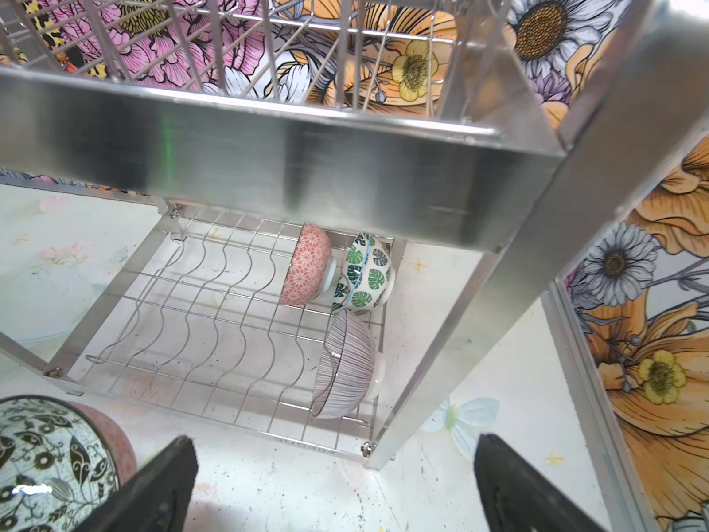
**Question:** What distance separates the green-leaf bowl near (367,272) from the camera? Tell me briefly.
**Answer:** About 34.5 cm from the camera.

**Question:** What distance separates the striped bowl near (347,364) from the camera? Tell me briefly.
**Answer:** About 27.7 cm from the camera.

**Question:** What distance separates the pink bowl near (307,265) from the camera? Tell me briefly.
**Answer:** About 36.1 cm from the camera.

